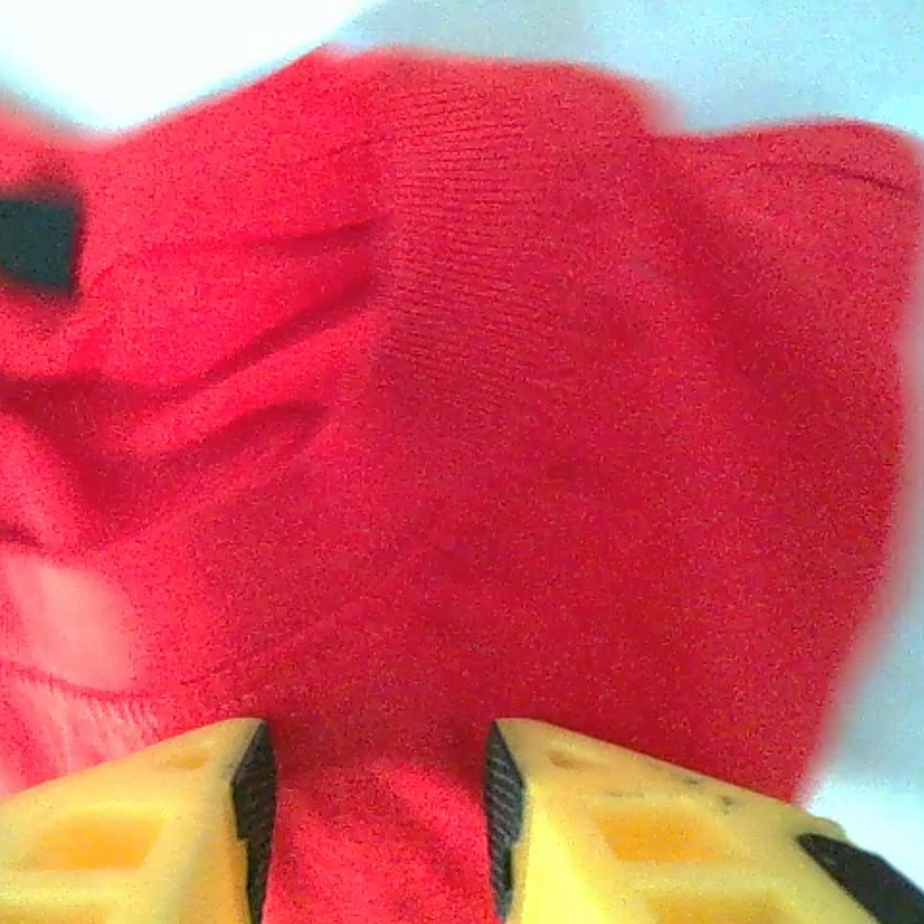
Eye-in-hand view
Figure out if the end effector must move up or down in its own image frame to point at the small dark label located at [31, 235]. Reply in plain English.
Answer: Judging by the wrist camera, the tool tip reaches alignment with the small dark label located at [31, 235] by moving up.
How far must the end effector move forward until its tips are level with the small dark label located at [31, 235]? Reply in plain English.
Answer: The remaining forward travel before the fingers are even with the small dark label located at [31, 235] is 5.3 cm.
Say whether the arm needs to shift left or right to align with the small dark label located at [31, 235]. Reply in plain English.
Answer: The small dark label located at [31, 235] lies to the gripper's left.
